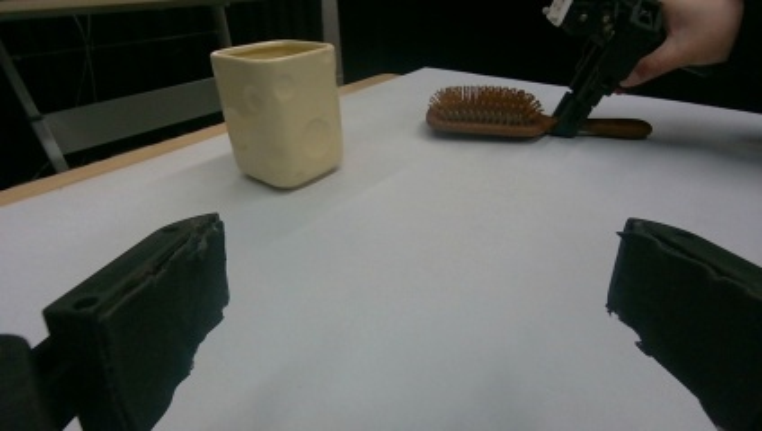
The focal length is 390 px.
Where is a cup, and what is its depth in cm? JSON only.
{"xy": [275, 74], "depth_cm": 28.6}
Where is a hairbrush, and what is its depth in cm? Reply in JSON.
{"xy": [477, 110], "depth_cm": 42.3}
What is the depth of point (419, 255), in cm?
26.1
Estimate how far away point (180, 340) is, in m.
0.07
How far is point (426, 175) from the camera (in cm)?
36.2
